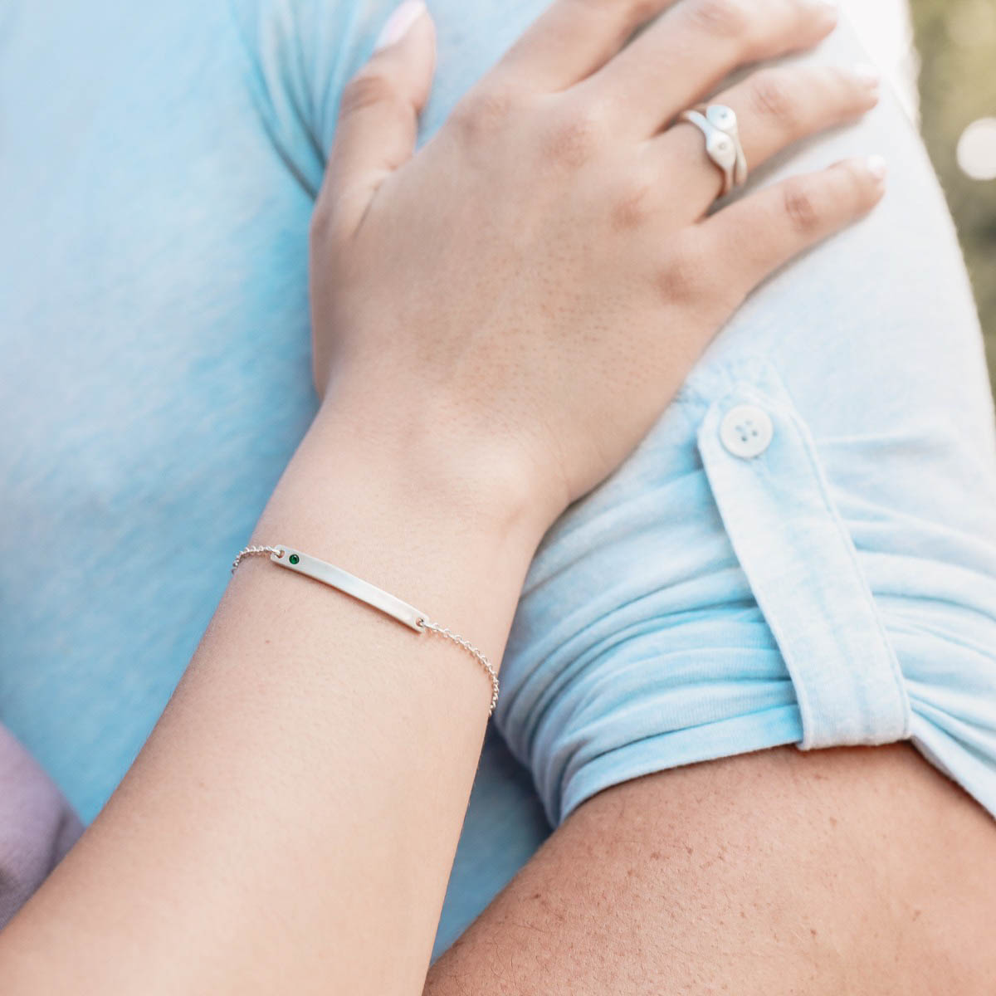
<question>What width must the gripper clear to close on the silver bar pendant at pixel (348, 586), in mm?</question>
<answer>About 4mm.</answer>
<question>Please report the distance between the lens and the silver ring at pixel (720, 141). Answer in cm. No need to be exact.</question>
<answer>About 33cm.</answer>
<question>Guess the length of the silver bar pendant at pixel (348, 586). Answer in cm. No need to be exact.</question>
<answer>About 3cm.</answer>
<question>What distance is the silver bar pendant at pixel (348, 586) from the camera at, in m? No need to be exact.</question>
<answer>About 0.30m.</answer>
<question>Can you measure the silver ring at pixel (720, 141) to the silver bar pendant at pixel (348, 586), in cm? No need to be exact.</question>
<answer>About 13cm.</answer>
